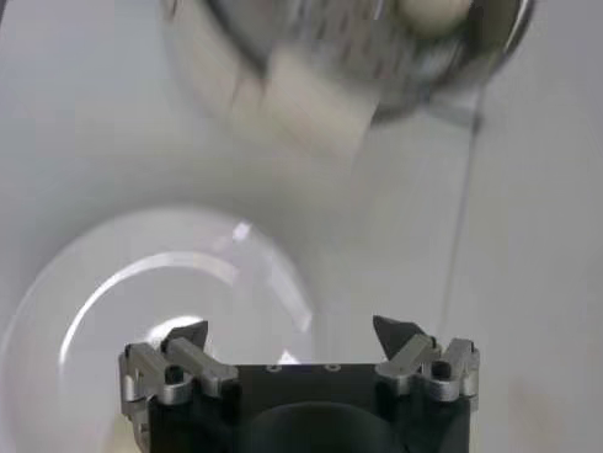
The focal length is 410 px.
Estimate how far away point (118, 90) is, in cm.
40.7
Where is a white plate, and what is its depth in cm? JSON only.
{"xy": [177, 266], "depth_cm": 42.6}
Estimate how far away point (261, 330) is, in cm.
46.0
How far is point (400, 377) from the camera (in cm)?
15.2
